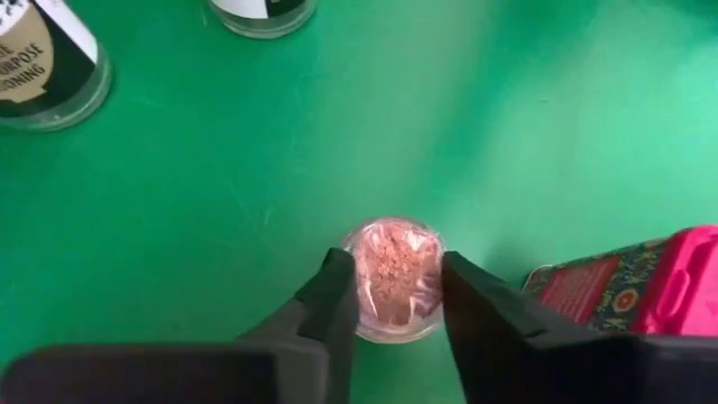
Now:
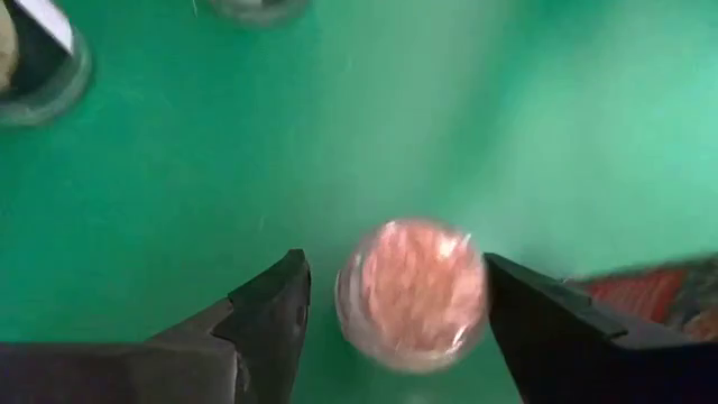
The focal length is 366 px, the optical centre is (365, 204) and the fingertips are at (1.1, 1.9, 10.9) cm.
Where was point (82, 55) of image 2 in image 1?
[104, 67]
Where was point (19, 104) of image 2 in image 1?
[49, 113]
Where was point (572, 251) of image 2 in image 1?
[538, 243]
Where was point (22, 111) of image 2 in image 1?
[51, 118]
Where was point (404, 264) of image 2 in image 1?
[384, 256]
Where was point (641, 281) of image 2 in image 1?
[587, 267]
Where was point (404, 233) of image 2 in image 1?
[383, 230]
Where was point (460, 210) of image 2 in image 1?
[441, 207]
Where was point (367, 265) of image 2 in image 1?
[356, 256]
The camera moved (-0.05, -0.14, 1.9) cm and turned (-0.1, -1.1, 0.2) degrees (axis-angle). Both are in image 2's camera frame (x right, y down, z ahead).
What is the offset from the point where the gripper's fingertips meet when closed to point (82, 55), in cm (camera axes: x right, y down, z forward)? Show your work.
Match in image 1: (104, 67)
Lens distortion: small
Corrected for the turn = (104, 67) rotated by (0.1, 1.1, -0.2) degrees = (114, 69)
Disparity in x = 114 - 82 = 32 px
Pixels from centre = 114 - 365 = -251 px
Depth = (focal length * move right - pixels from centre * move ahead) / disparity = (366 * (-0.05) - (-251) * 1.9) / 32 = (-18.3 - (-476.9)) / 32 = 458.6 / 32 = 14.3 cm
Right of the camera: about -11.2 cm
Down from the camera: about -5.9 cm
From the fingertips = (right, down, depth) - fingertips = (-11.2, -5.9, 14.3) - (1.1, 1.9, 10.9) = (-12.3, -7.8, 3.4) cm
Between the fingers? no
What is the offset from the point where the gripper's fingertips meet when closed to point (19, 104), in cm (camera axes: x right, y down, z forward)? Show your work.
Match in image 1: (49, 113)
Lens distortion: small
Corrected for the turn = (49, 113) rotated by (0.1, 1.1, -0.2) degrees = (61, 115)
Disparity in x = 61 - 19 = 42 px
Pixels from centre = 61 - 365 = -304 px
Depth = (focal length * move right - pixels from centre * move ahead) / disparity = (366 * (-0.05) - (-304) * 1.9) / 42 = (-18.3 - (-577.6)) / 42 = 559.3 / 42 = 13.3 cm
Right of the camera = (x - centre x) * depth / focal length = (19 - 365) * 13.3 / 366 = -12.6 cm
Down from the camera = (y - centre y) * depth / focal length = (104 - 204) * 13.3 / 366 = -3.6 cm
From the fingertips = (right, down, depth) - fingertips = (-12.6, -3.6, 13.3) - (1.1, 1.9, 10.9) = (-13.7, -5.5, 2.4) cm
Between the fingers? no
